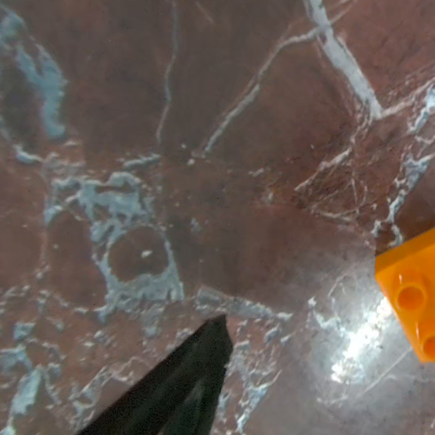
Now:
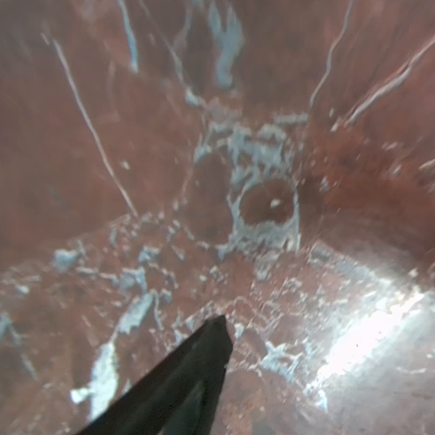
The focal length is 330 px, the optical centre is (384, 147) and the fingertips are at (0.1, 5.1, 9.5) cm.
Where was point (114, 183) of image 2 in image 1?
out of view
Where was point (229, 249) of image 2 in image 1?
[110, 310]
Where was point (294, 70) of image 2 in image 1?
[130, 106]
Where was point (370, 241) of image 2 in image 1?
[258, 277]
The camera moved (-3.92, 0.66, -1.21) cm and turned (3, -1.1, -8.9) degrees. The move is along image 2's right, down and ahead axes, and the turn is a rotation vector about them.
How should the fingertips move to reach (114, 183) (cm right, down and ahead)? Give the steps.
Same point in image 1: out of view, so can't triangulate
Estimated depth ≈ 11.8 cm
Right of the camera = (x - centre x) · depth / focal length = (114 - 384) · 11.8 / 330 = -9.7 cm
Down from the camera = (y - centre y) · depth / focal length = (183 - 147) · 11.8 / 330 = 1.3 cm
From the fingertips = (right, down, depth) - fingertips = (-9.7, 1.3, 11.8) - (0.1, 5.1, 9.5) = (-9.8, -3.8, 2.3) cm
If I closed now, would that point be between the fingertips? no
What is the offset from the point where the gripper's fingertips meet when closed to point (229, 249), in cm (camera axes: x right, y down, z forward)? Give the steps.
Same point in image 1: (110, 310)
Lens distortion: small
Without the rotation = (110, 310) rotated by (-3, 1.1, 8.9) degrees = (91, 284)
Shift in x = 91 - 229 = -138 px
Pixels from centre = 91 - 384 = -293 px
Depth = (focal length · move right - pixels from centre · move ahead) / shift = (330 · (-3.92) - (-293) · (-1.21)) / (-138) = (-1293.6 - 354.53) / (-138) = -1648.13 / (-138) = 11.9 cm
Right of the camera ≈ -5.6 cm
Down from the camera ≈ 3.4 cm
From the fingertips = (right, down, depth) - fingertips = (-5.6, 3.4, 11.9) - (0.1, 5.1, 9.5) = (-5.7, -1.7, 2.4) cm
If I closed now, would that point be between the fingertips? no
